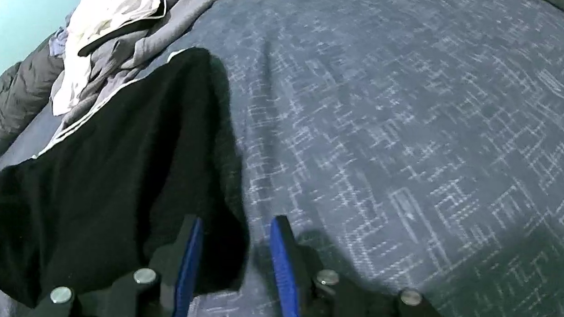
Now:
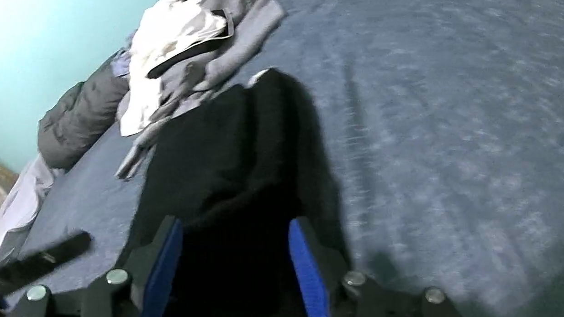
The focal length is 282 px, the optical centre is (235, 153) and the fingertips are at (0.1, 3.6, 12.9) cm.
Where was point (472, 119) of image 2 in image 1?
[387, 90]
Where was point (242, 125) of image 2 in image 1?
[161, 102]
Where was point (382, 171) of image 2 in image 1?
[286, 139]
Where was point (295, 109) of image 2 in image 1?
[211, 84]
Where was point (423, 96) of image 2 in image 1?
[338, 69]
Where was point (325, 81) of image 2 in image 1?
[242, 56]
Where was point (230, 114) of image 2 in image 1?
[151, 91]
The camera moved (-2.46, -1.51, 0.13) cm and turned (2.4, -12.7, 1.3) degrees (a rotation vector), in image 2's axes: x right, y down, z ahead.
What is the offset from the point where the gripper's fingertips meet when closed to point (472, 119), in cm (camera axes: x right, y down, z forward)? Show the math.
Match in image 1: (387, 90)
Lens distortion: large, but it has little effect on this depth
Without the rotation = (387, 90) rotated by (-2.4, 12.7, -1.3) degrees = (477, 88)
Parallax in y = 88 - 119 = -31 px
Pixels from centre = 88 - 153 = -65 px
Depth = (focal length · move down - pixels from centre · move ahead) / parallax = (282 · (-1.51) - (-65) · 0.13) / (-31) = (-425.82 - (-8.45)) / (-31) = -417.37 / (-31) = 13.5 cm
Right of the camera ≈ 15.5 cm
Down from the camera ≈ -2.2 cm
Offset = (right, down, depth) - fingertips = (15.5, -2.2, 13.5) - (0.1, 3.6, 12.9) = (15.4, -5.8, 0.6) cm
Between the fingers? no
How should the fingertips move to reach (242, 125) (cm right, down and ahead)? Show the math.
Match in image 1: (161, 102)
Lens distortion: too large to triangulate
Depth ≈ 25.3 cm
Right of the camera = (x - centre x) · depth / focal length = (242 - 235) · 25.3 / 282 = 0.6 cm
Down from the camera = (y - centre y) · depth / focal length = (125 - 153) · 25.3 / 282 = -2.5 cm
Offset = (right, down, depth) - fingertips = (0.6, -2.5, 25.3) - (0.1, 3.6, 12.9) = (0.5, -6.1, 12.4) cm
Between the fingers? no
